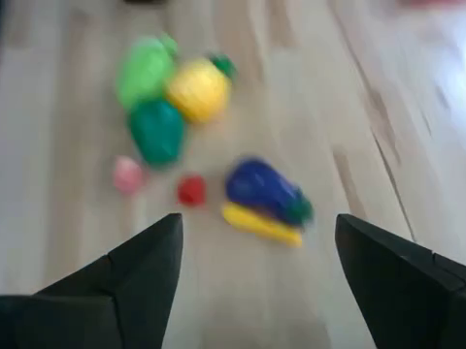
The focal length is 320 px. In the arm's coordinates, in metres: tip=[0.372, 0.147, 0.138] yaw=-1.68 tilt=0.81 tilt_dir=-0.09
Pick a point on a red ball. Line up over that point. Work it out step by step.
Red ball: at (191, 189)
Spot straight below the gripper: (256, 280)
Error right in the image: about -0.050 m
Error up in the image: about 0.067 m
Image right, in the arm's axes = (cos(yaw), sin(yaw)) = (cos(-1.68), sin(-1.68)) = (-0.109, -0.994)
Image up, in the arm's axes = (-sin(yaw), cos(yaw)) = (0.994, -0.109)
Move = error right * image right + error up * image up = -0.050 * (-0.109, -0.994) + 0.067 * (0.994, -0.109) = (0.072, 0.042) m
Goal = tip + move = (0.372, 0.147) + (0.072, 0.042) = (0.444, 0.189) m
Length of the move = sqrt(0.072^2 + 0.042^2) = 0.083 m
Lined up to begin with (within 0.02 m)? 0.083 >= 0.02, so no
